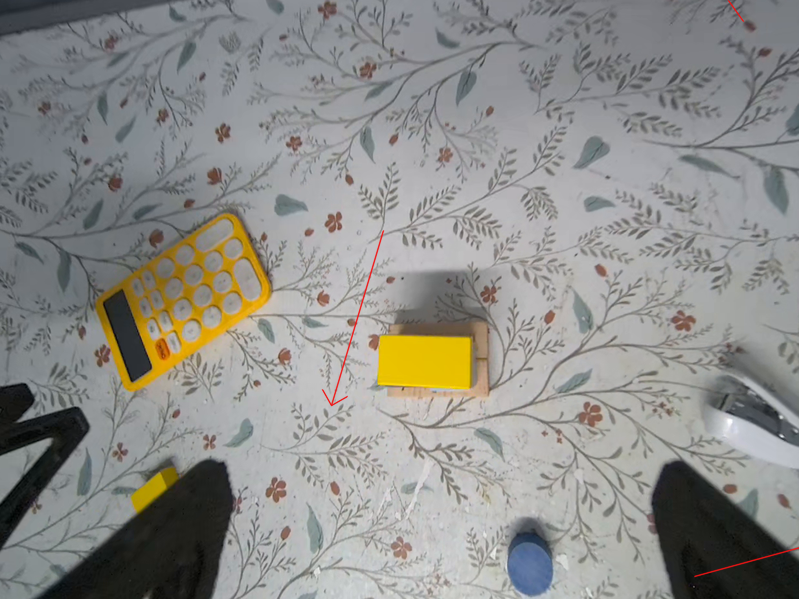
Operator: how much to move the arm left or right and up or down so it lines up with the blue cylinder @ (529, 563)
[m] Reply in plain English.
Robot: For a straight-on approach to the blue cylinder @ (529, 563), shift the end effector 0.058 m to the right and 0.220 m down.
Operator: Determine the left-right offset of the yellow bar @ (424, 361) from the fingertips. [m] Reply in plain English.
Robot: I need to move sideways to line up with the yellow bar @ (424, 361), and the move is 0.010 m to the left.
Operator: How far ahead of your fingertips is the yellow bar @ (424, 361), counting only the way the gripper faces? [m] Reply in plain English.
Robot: The approach depth from the fingertips to the yellow bar @ (424, 361) is about 0.153 m.
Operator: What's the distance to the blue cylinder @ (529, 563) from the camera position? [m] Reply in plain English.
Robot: The depth of the blue cylinder @ (529, 563) is 0.284 m.
